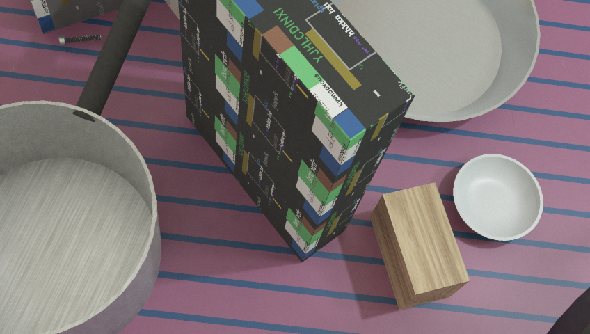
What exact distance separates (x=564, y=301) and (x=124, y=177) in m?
0.442

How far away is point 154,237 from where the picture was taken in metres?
0.641

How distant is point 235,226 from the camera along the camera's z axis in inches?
29.99

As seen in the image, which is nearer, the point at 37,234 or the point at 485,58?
the point at 37,234

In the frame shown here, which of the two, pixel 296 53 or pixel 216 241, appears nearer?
pixel 296 53

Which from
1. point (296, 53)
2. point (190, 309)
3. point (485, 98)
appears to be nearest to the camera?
point (296, 53)

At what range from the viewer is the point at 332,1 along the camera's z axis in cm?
85.0

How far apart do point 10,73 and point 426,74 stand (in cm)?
42.9

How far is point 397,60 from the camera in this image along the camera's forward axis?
844 millimetres

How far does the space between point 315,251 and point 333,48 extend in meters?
0.289

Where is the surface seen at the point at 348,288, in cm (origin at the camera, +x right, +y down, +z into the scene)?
(5.0, 11.5, 75.0)

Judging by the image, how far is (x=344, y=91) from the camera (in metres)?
0.500

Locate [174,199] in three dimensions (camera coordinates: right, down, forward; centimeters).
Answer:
(-11.6, 3.1, 76.6)

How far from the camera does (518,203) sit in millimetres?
794

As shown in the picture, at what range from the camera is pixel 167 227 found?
0.755 m

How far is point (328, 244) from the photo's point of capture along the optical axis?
764 millimetres

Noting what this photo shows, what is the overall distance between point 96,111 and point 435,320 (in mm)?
365
